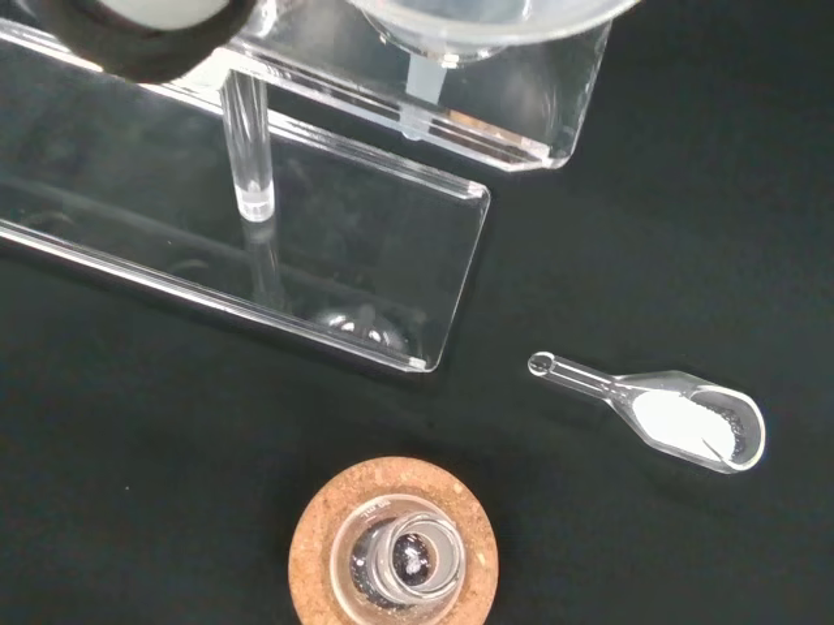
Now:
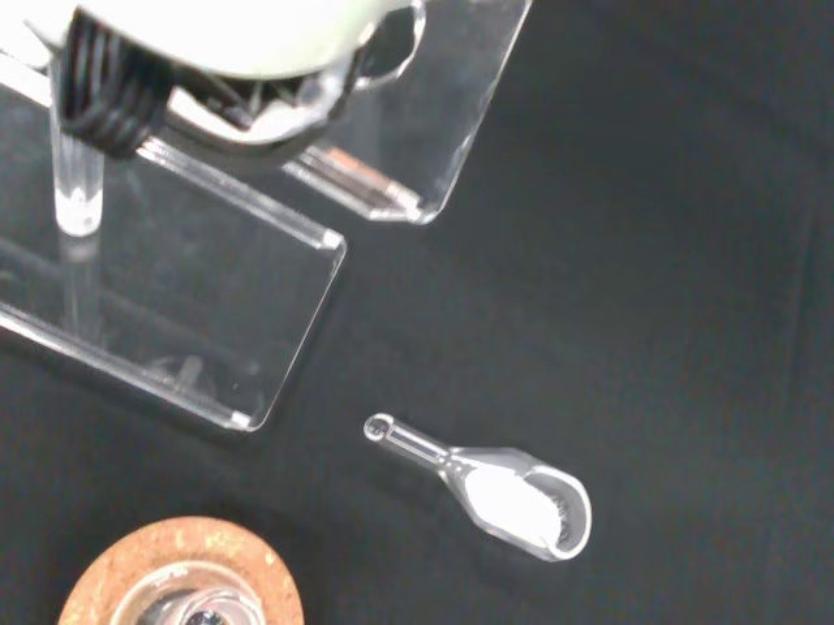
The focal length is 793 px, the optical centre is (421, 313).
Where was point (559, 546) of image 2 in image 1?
[735, 459]
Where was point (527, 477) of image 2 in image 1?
[693, 396]
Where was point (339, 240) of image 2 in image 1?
[483, 189]
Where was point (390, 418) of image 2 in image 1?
[550, 355]
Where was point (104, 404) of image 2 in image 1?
[299, 364]
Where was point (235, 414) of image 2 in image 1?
[412, 359]
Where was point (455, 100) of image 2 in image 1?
[573, 51]
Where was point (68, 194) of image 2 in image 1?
[245, 187]
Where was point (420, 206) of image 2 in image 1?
[551, 154]
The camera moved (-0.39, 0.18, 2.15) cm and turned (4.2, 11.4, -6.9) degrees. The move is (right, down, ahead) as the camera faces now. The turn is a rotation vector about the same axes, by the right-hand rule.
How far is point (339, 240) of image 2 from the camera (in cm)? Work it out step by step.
Same point in image 1: (483, 189)
Lens distortion: small
With the camera's turn undone = (483, 189) rotated by (-4.2, -11.4, 6.9) degrees = (336, 247)
Disparity in y = 247 - 240 = 7 px, too small to triangulate
Depth by eye ~ 35.8 cm
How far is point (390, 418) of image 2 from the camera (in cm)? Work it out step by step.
Same point in image 1: (550, 355)
Lens distortion: small
With the camera's turn undone = (550, 355) rotated by (-4.2, -11.4, 6.9) degrees = (382, 419)
Disparity in x = 382 - 390 = -8 px, too small to triangulate
Depth by eye ~ 33.9 cm
